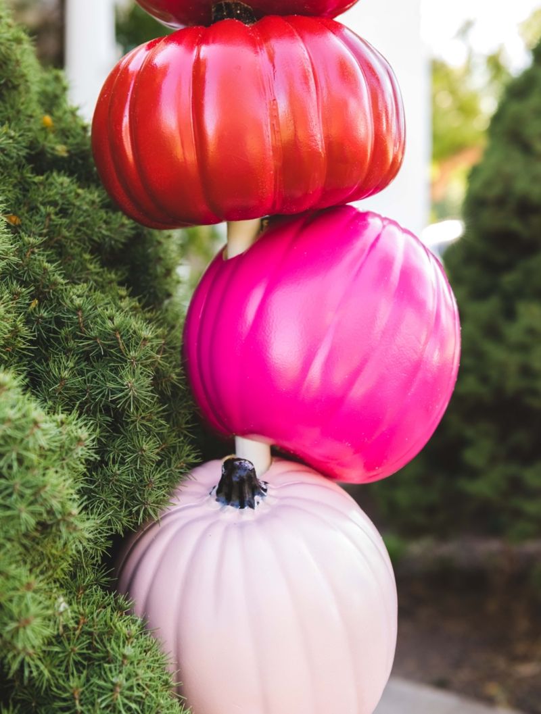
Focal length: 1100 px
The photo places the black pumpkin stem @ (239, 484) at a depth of 0.874 m.
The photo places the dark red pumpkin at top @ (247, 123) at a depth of 0.842 m.
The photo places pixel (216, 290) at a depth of 0.929 m.
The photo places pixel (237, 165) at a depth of 0.847 m.
